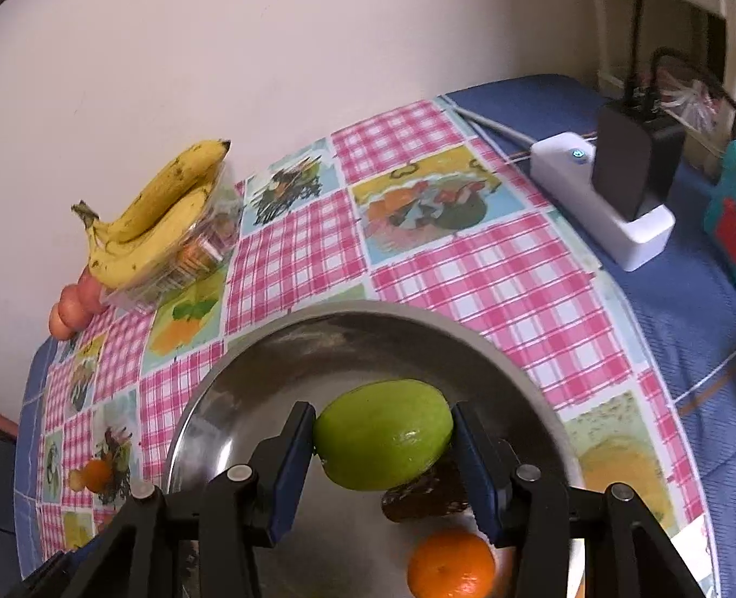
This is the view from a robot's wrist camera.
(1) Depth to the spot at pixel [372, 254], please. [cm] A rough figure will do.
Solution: 22 centimeters
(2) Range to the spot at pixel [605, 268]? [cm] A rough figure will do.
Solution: 16 centimeters
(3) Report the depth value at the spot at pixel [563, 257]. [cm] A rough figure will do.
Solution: 17 centimeters
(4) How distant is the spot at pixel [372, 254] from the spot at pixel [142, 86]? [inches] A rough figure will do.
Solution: 14 inches
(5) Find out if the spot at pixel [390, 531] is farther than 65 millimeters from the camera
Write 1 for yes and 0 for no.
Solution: 1
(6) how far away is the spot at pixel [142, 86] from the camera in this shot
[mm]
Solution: 267 millimeters
